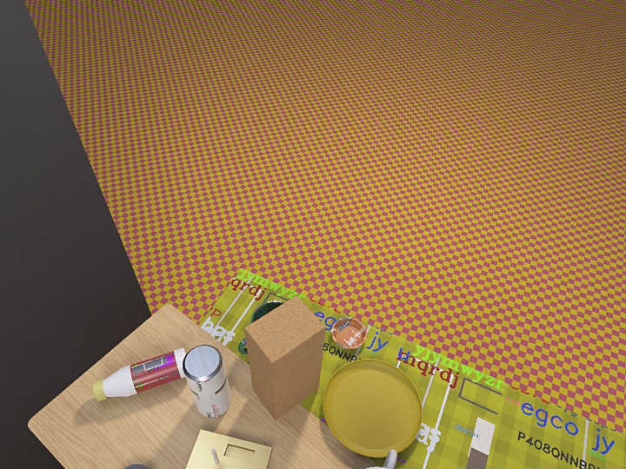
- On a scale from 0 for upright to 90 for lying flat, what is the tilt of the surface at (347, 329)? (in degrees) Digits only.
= 90
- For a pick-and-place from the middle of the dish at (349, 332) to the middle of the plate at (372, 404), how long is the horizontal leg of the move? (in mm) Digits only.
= 129
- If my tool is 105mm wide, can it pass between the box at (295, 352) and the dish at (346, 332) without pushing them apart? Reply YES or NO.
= NO
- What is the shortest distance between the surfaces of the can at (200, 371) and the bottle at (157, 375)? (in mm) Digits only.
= 26
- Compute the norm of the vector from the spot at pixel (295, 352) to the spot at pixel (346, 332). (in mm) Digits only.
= 236
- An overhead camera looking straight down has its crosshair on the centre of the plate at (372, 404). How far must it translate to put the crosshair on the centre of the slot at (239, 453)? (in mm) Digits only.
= 207
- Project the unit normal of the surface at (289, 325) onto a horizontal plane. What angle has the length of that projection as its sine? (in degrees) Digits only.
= 0
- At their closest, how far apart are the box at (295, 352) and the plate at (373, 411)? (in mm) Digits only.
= 11
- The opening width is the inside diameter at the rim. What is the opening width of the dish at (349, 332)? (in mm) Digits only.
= 54
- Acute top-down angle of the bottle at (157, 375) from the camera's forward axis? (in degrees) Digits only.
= 65
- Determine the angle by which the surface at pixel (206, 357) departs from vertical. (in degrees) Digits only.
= 90
